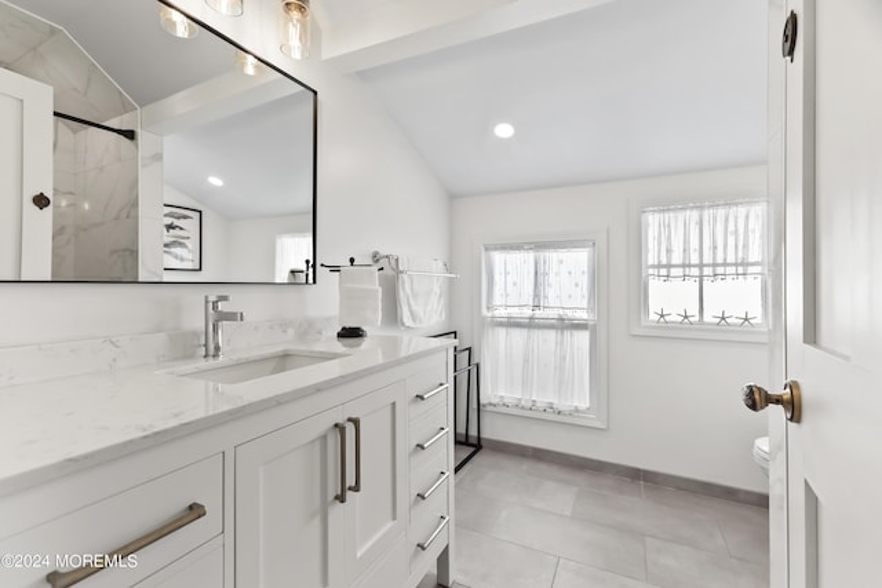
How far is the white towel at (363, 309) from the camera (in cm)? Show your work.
Opposite edges: (363, 285), (363, 328)
Actual size ≈ 18.7 cm
Size in the image = 328 - 285 = 43 px
Focal length ≈ 400 px
Distance = focal length · actual size / size in the image = 400 · 18.7 / 43 = 174.0 cm
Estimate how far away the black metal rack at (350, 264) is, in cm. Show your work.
Opposite edges: (322, 268), (382, 266)
Actual size ≈ 28.6 cm
Size in the image = √((382 - 322)² + (268 - 266)²) = 60 px
Distance = focal length · actual size / size in the image = 400 · 28.6 / 60 = 190.7 cm
